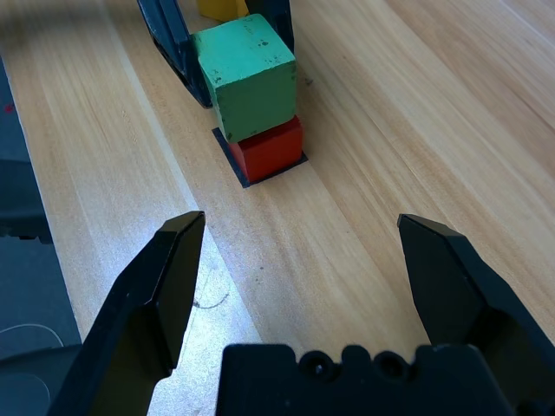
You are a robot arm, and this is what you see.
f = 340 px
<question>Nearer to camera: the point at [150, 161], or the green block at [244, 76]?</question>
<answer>the green block at [244, 76]</answer>
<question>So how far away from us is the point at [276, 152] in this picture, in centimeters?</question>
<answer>~21.3 cm</answer>
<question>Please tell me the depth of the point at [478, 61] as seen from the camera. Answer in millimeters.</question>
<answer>~271 mm</answer>
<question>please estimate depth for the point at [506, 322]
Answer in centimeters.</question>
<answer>~7.6 cm</answer>
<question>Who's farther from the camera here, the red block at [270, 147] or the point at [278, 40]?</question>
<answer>the red block at [270, 147]</answer>
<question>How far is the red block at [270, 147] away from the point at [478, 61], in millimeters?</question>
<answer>~195 mm</answer>
